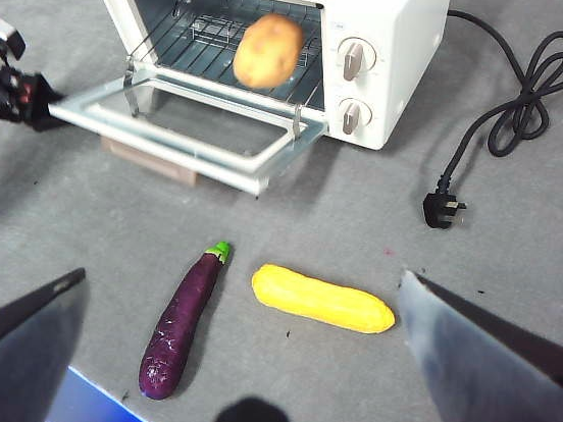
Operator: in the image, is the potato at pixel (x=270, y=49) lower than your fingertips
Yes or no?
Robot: No
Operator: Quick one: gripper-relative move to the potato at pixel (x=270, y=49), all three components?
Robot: Right by 2.8 cm; up by 3.7 cm; forward by 38.0 cm
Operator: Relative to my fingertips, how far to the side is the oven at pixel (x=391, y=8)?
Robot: Right by 12.1 cm
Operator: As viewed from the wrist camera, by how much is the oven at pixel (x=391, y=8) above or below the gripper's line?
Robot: Up by 7.5 cm
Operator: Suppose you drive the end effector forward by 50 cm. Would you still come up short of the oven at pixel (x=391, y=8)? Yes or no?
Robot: No
